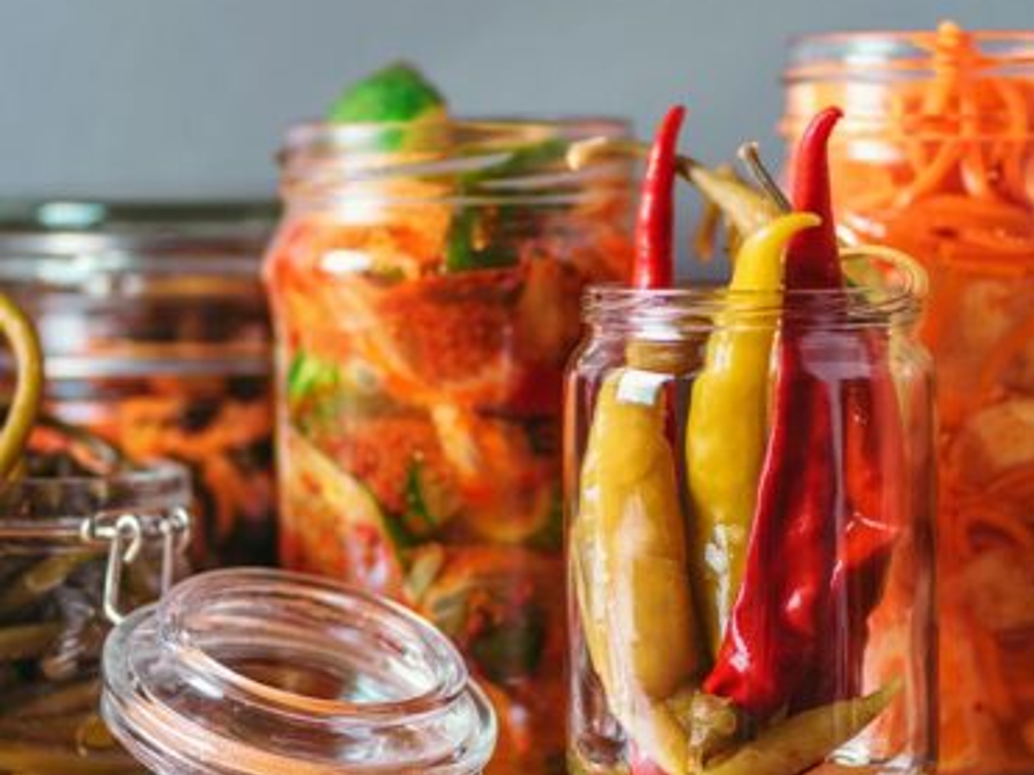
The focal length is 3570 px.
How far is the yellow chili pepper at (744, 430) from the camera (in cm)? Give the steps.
Opposite edges: (799, 211), (708, 643)
True size: about 8.3 cm
Apparent size = sqrt((799 - 708)^2 + (643 - 211)^2) = 441 px
Distance = focal length * true size / apparent size = 3570 * 8.3 / 441 = 67.2 cm
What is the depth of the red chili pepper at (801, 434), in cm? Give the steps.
Opposite edges: (840, 107), (740, 710)
True size: about 11.5 cm
Apparent size = sqrt((840 - 740)^2 + (710 - 107)^2) = 611 px
Distance = focal length * true size / apparent size = 3570 * 11.5 / 611 = 67.2 cm
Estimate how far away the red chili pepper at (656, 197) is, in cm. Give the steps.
Opposite edges: (666, 110), (654, 289)
True size: about 3.5 cm
Apparent size = sqrt((666 - 654)^2 + (289 - 110)^2) = 179 px
Distance = focal length * true size / apparent size = 3570 * 3.5 / 179 = 69.8 cm
